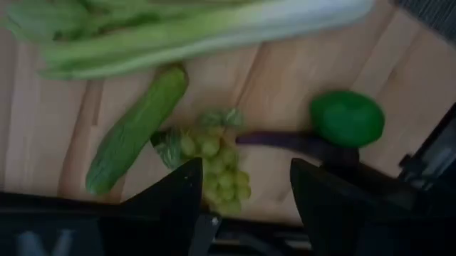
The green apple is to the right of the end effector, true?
yes
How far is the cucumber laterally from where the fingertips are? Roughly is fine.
left: 98 mm
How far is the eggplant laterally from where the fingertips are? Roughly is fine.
right: 60 mm
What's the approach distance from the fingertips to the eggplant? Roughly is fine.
175 mm
